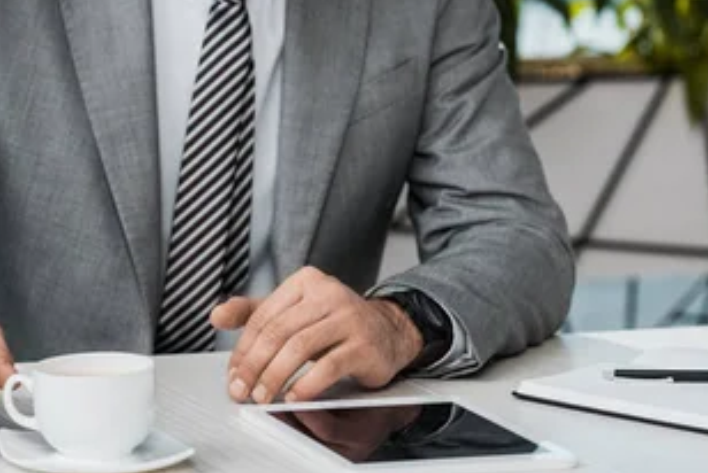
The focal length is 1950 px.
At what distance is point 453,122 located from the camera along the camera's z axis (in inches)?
78.1

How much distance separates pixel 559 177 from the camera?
3381mm

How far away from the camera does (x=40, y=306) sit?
6.28 ft

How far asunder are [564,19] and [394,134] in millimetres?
1441

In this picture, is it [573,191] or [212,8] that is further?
[573,191]

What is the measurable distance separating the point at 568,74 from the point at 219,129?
59.9 inches

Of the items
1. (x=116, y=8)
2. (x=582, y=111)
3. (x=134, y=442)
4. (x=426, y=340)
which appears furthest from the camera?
(x=582, y=111)

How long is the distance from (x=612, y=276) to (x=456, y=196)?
1.57 m

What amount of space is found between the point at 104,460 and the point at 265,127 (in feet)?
2.50

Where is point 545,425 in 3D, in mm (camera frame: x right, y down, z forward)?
(137, 135, 1390)

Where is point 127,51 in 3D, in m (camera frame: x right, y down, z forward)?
(-0.22, -0.18, 1.86)

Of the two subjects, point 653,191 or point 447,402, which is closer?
point 447,402

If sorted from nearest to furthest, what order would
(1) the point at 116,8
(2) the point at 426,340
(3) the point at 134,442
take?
1. (3) the point at 134,442
2. (2) the point at 426,340
3. (1) the point at 116,8

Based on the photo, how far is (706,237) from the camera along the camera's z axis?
11.4 feet

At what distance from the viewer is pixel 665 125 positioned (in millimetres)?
3426

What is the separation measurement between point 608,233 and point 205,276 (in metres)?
1.63

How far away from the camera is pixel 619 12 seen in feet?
11.7

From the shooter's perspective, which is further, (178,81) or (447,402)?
(178,81)

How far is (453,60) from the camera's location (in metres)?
2.01

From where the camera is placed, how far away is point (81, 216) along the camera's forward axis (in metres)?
1.87

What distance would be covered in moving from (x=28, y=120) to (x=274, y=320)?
1.62 feet

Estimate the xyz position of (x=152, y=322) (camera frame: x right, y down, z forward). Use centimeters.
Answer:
(-20, 8, 189)

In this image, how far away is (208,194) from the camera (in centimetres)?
191
